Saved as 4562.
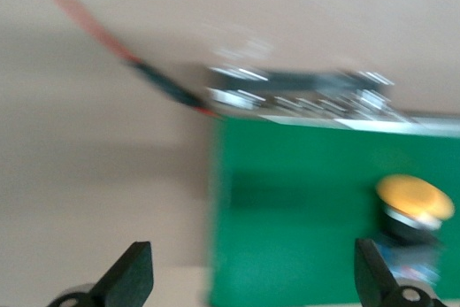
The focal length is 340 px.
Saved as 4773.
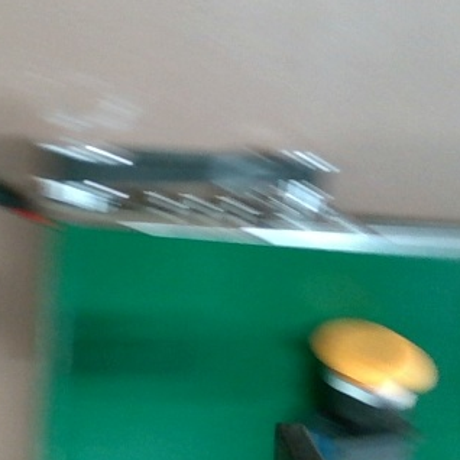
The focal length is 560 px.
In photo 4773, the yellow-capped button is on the right.
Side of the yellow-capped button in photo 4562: right.
